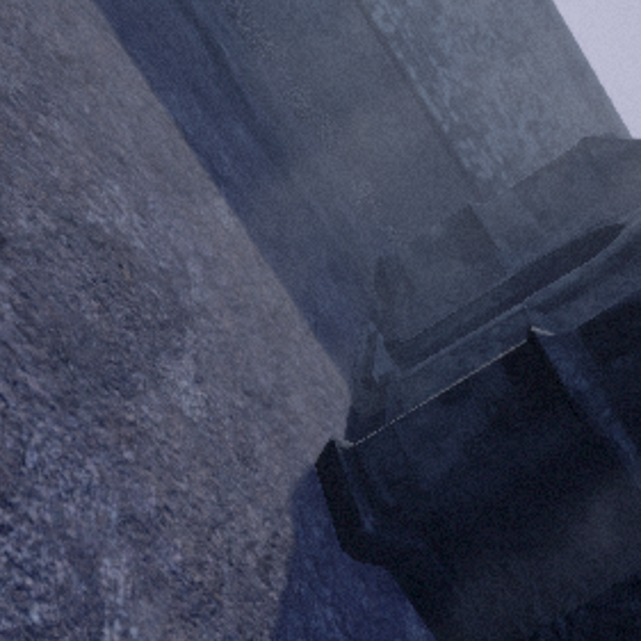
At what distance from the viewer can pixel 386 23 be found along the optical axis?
19.9m

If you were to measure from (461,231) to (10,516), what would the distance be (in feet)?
36.2

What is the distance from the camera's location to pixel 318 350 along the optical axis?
9081 mm

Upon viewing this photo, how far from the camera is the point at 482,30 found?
22154 millimetres

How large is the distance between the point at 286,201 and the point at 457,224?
3.80 meters

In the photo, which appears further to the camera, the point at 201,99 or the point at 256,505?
the point at 201,99

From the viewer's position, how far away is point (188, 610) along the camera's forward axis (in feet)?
14.8

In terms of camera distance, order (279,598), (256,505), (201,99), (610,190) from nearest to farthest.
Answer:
(279,598) → (256,505) → (201,99) → (610,190)

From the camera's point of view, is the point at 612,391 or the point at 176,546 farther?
the point at 612,391

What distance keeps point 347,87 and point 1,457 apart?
18.3m

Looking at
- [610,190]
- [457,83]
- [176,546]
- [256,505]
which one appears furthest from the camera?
[457,83]

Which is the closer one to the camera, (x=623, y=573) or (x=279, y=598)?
(x=279, y=598)

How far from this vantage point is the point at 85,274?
5.31 meters

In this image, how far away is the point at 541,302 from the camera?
9.37 m

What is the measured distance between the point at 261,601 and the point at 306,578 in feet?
2.50

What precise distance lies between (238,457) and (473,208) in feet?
29.8

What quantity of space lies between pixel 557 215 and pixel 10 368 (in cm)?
1072

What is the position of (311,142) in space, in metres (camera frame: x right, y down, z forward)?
(-0.18, -4.31, 17.31)

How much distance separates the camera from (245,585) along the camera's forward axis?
5.13m

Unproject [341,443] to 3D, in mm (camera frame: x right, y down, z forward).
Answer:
(234, 1045, 6884)

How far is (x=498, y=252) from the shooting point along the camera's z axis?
510 inches

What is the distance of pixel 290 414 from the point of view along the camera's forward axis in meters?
7.27

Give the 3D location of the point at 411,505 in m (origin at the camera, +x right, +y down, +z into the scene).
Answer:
(0.84, 1.54, 6.65)
